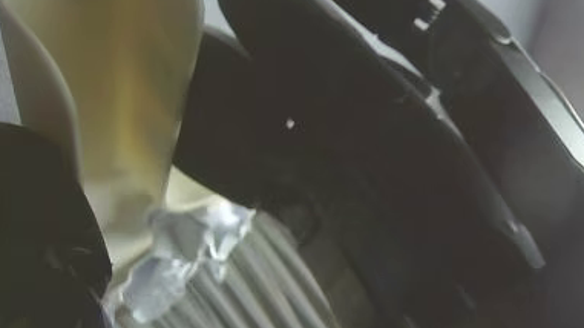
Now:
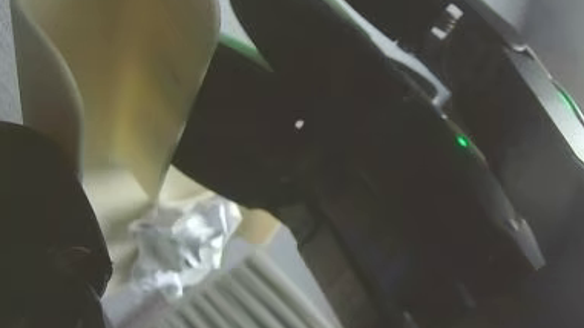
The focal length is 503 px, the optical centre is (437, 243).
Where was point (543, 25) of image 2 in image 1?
[562, 2]
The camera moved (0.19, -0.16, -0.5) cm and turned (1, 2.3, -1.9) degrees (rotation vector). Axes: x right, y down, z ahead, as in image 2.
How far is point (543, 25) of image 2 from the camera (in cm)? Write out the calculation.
Match in image 1: (562, 2)
Lens distortion: small
With the camera's turn undone = (562, 2) rotated by (-1, -2.3, 1.9) degrees = (547, 19)
Disparity in y = 19 - 25 = -6 px, too small to triangulate
Depth: about 38.2 cm
